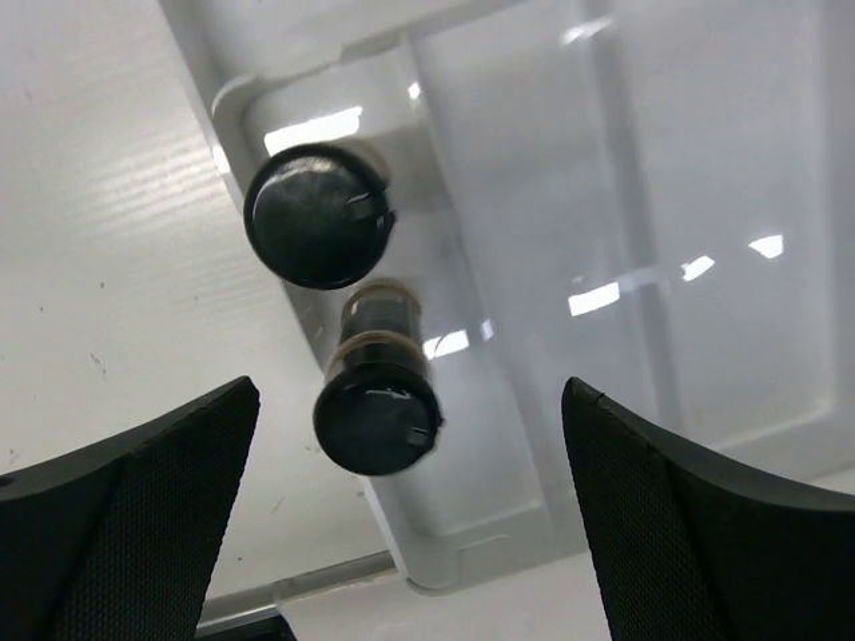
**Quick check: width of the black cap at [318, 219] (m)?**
0.04m

